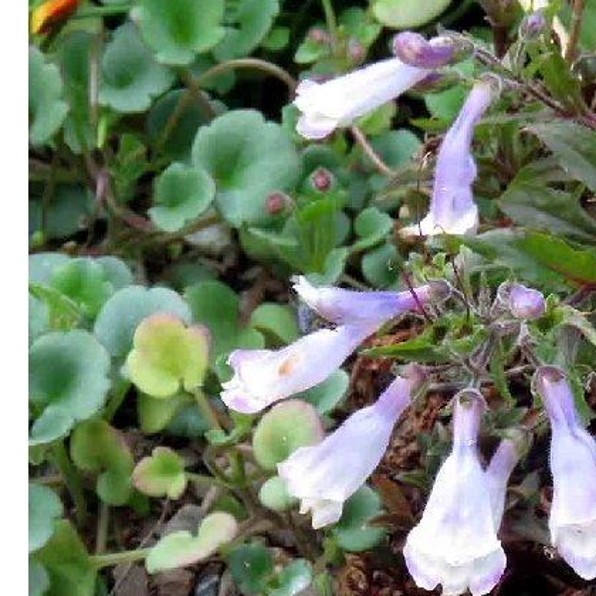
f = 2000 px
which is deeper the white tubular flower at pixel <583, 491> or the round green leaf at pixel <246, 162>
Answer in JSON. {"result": "round green leaf"}
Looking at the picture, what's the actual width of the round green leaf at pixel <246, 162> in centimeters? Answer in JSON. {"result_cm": 1.4}
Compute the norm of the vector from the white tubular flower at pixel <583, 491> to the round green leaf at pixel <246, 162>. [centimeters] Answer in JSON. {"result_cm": 10.7}
